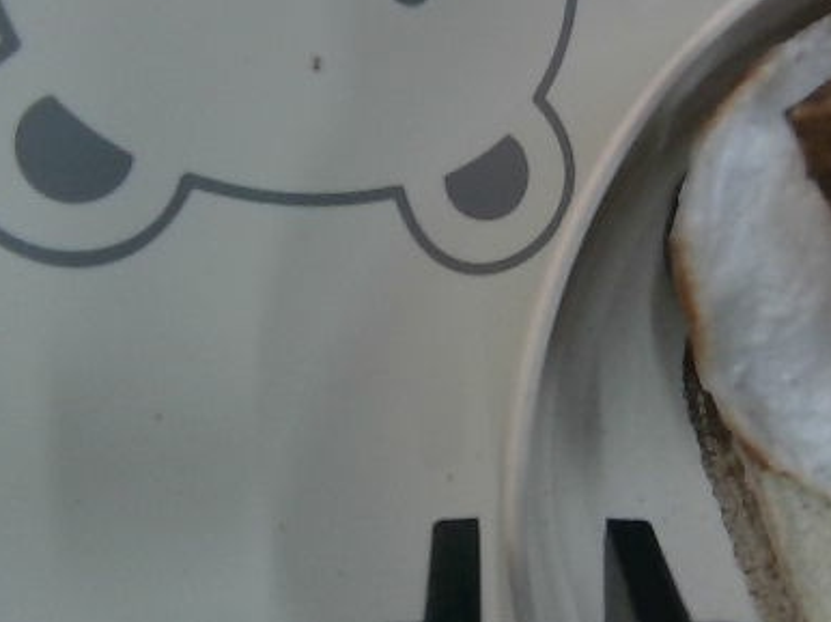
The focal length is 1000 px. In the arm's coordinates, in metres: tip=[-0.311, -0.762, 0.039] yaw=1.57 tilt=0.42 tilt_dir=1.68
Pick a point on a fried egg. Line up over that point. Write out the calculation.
Fried egg: pixel (782, 332)
Where the gripper would land: (466, 524)
Offset right in the image ≈ 0.054 m
Offset up in the image ≈ 0.036 m
Image right, in the arm's axes = (cos(yaw), sin(yaw)) = (cos(1.57), sin(1.57)) = (0.001, 1.000)
Image up, in the arm's axes = (-sin(yaw), cos(yaw)) = (-1.000, 0.001)
Move = offset right × image right + offset up × image up = 0.054 × (0.001, 1.000) + 0.036 × (-1.000, 0.001) = (-0.036, 0.054) m
Target = tip + move = (-0.311, -0.762) + (-0.036, 0.054) = (-0.347, -0.708) m
Distance to move = √((-0.036)² + 0.054²) = 0.065 m
Lined up already (within 0.02 m)? 0.065 ≥ 0.02, so no
